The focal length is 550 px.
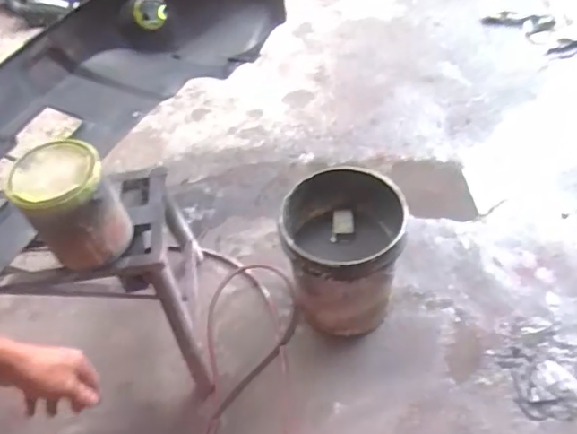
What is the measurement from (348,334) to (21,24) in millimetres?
1758

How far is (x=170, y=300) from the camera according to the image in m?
1.167

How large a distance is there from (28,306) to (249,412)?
2.277 feet

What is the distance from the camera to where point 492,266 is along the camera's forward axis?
1.542 meters

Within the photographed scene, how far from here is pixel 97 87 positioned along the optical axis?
4.537ft

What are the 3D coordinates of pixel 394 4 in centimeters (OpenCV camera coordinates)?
(43.3, -86.8, 223.2)

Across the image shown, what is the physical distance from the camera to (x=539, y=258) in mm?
1524

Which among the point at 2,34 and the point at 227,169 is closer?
the point at 227,169

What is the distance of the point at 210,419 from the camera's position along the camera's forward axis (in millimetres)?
1332

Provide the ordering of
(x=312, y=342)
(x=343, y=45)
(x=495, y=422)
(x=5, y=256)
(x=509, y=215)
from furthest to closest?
(x=343, y=45) → (x=509, y=215) → (x=312, y=342) → (x=495, y=422) → (x=5, y=256)

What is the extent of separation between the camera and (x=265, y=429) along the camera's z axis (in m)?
1.319

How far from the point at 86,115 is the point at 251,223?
0.592 meters

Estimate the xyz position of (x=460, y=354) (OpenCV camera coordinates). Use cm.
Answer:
(43.9, 35.0, 139.4)

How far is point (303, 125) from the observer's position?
1.897m

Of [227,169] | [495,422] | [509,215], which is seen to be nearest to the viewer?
[495,422]

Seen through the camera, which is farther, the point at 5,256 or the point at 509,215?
the point at 509,215

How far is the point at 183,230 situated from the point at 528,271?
0.952m

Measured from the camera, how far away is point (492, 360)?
1375mm

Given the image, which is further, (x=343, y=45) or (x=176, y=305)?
(x=343, y=45)

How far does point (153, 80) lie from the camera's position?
1364 mm

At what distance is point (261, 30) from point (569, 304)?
107.6 centimetres

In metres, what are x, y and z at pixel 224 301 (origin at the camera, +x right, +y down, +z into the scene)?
(-0.178, 0.236, 1.525)

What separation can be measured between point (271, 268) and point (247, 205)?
0.896 feet
